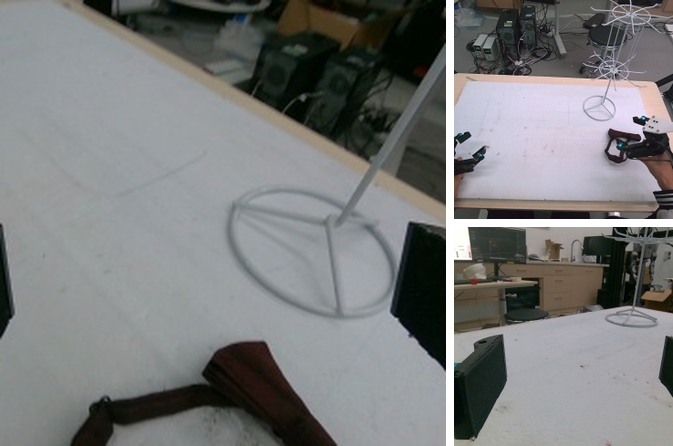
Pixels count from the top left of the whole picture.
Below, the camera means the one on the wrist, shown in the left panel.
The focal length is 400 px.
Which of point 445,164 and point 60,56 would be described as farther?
point 445,164

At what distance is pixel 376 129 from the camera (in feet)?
6.321

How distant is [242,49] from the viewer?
7.794ft

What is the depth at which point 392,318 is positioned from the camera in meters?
0.304

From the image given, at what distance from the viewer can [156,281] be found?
27.2 cm

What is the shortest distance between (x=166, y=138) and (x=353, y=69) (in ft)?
4.535

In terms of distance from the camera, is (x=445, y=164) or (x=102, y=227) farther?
(x=445, y=164)

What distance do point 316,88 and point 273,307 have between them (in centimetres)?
156.2

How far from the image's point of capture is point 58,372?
0.685ft

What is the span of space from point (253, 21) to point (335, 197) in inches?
103.87

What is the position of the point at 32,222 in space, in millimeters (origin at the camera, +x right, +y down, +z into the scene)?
(-140, -1, 279)

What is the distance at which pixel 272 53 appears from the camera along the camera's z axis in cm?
153.1

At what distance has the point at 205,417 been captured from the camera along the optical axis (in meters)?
0.216

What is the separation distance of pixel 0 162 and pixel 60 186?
0.191 ft

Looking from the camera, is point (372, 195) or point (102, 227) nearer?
point (102, 227)

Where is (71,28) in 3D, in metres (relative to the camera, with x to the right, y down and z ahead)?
(-0.219, -0.283, 0.556)

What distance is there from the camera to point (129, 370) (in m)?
0.222
